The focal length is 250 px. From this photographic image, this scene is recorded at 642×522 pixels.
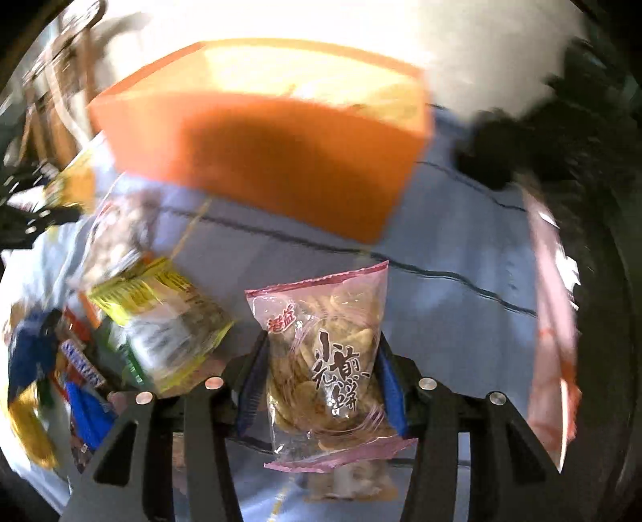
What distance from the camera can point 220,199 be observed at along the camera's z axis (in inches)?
8.42

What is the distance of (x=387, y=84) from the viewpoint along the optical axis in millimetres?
231

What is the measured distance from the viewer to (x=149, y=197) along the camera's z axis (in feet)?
0.675

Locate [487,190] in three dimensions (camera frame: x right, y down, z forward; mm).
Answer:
(240, -118, 284)

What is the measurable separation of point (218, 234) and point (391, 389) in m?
0.181

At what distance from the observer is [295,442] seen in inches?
3.26

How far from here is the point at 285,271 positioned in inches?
7.52

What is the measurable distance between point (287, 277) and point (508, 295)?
229 mm

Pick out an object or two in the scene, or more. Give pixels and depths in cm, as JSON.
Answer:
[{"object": "box", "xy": [281, 160], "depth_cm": 15.3}, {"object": "pink cracker bag", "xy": [324, 353], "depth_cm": 9.5}]

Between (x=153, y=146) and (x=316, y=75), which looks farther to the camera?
(x=316, y=75)

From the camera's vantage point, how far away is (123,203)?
199 mm

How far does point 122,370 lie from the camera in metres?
0.136

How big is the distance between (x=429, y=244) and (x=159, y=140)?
0.260m

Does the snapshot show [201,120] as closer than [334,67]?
Yes

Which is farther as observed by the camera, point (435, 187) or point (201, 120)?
point (435, 187)

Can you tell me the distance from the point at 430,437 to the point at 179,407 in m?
0.076

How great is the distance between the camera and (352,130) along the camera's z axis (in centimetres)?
11.7

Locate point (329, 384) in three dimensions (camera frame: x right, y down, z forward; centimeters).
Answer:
(0.3, 4.4, 9.0)
